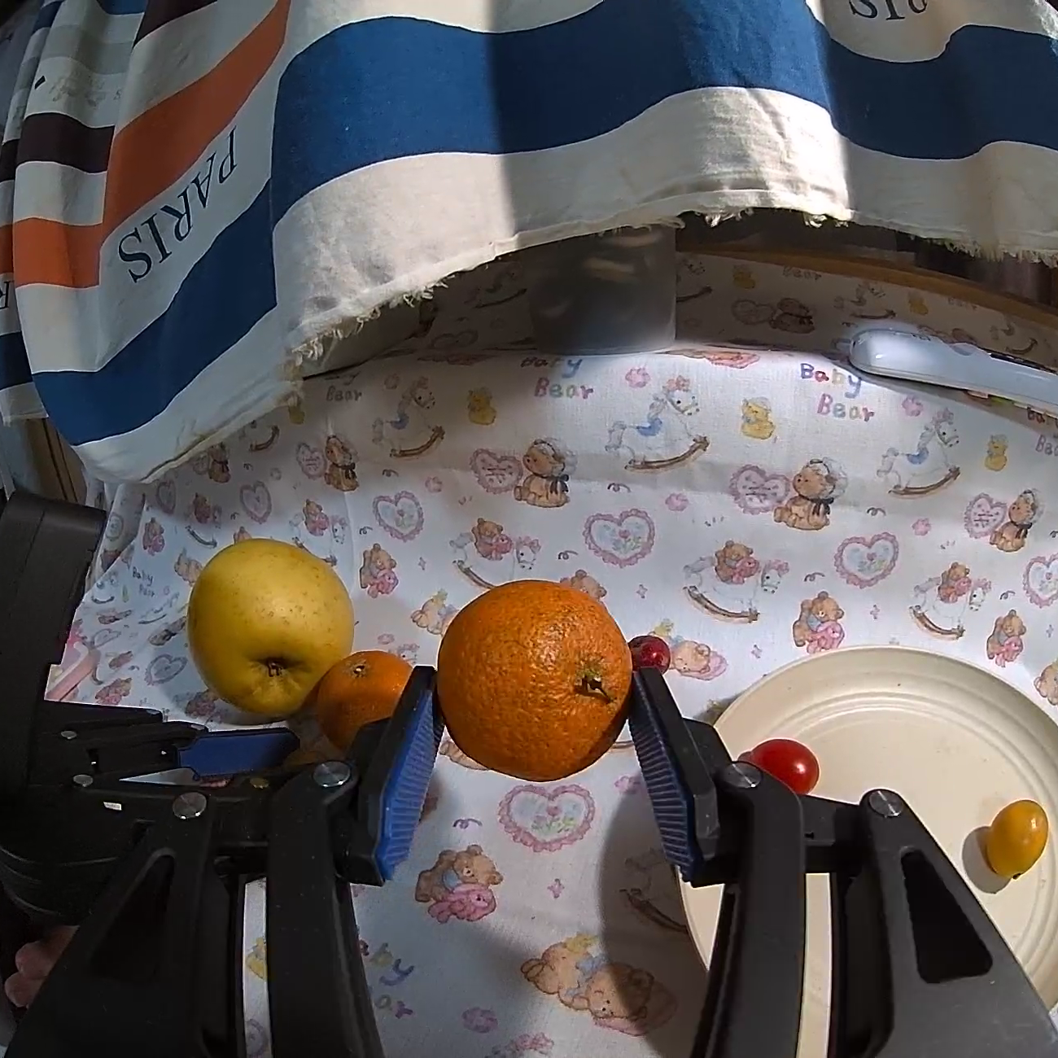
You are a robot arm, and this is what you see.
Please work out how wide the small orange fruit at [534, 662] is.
Approximately 1.7 in

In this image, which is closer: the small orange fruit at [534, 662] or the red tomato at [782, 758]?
The small orange fruit

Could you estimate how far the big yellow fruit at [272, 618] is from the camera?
Approximately 7.3 in

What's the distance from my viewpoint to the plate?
Approximately 6.5 in

